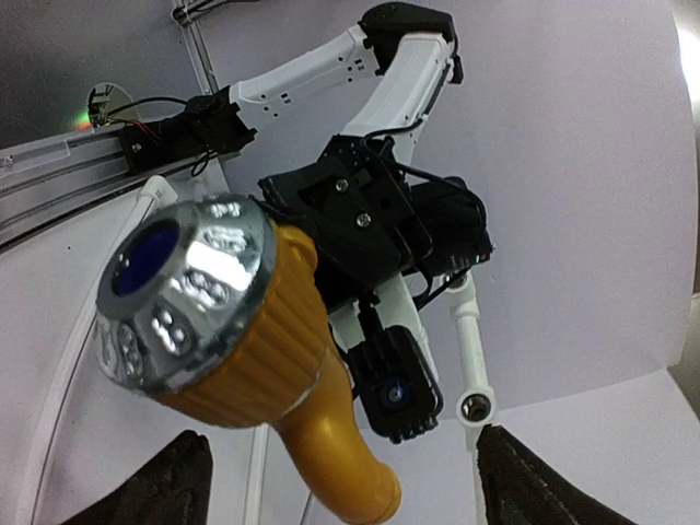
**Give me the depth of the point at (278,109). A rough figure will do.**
Approx. 0.46 meters

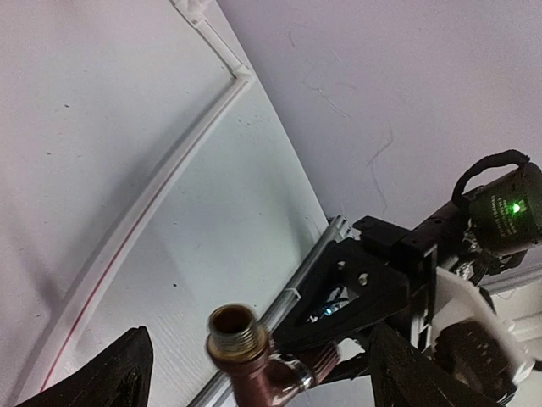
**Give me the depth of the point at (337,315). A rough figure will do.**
Approx. 0.15 meters

